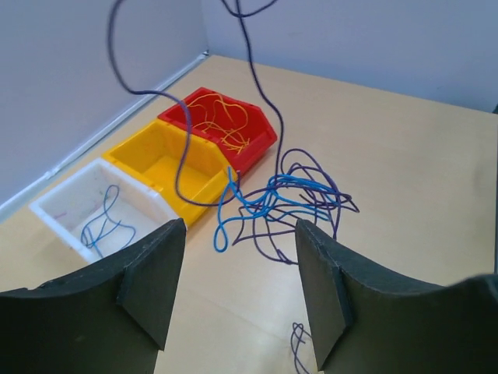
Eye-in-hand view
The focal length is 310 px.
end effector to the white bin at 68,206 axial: 19cm.
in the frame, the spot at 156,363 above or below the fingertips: Below.
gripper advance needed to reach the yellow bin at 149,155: 31cm.
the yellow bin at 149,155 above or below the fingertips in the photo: Above.
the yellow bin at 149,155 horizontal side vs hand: Left.
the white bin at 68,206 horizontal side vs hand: Left.
